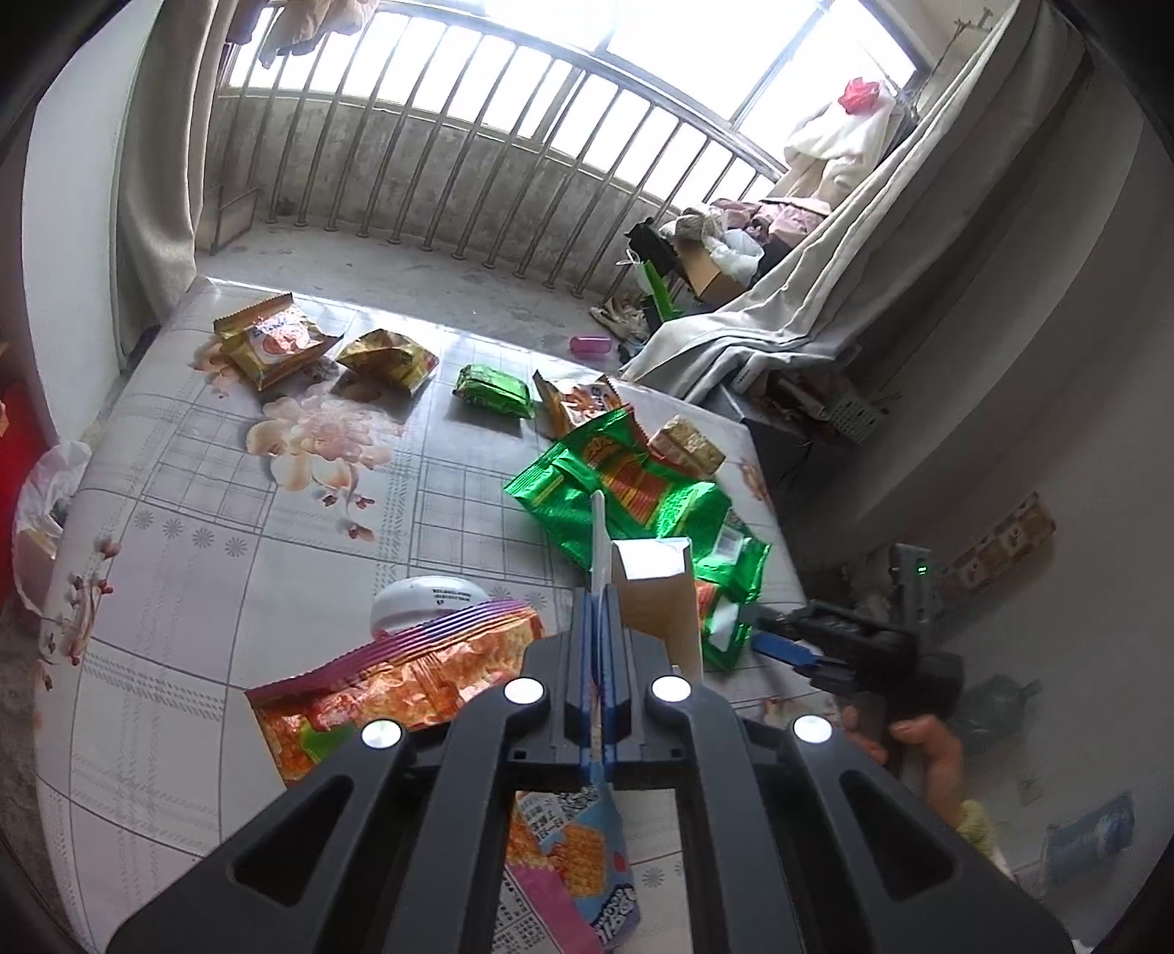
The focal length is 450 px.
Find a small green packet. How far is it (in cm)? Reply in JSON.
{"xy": [494, 390], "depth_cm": 38.8}
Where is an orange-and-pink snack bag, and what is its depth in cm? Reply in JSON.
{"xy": [412, 674], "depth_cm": 16.1}
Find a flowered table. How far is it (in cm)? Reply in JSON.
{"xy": [220, 514], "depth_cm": 21.5}
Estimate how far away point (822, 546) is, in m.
1.323
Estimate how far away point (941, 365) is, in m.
0.996
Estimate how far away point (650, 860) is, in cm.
20.4
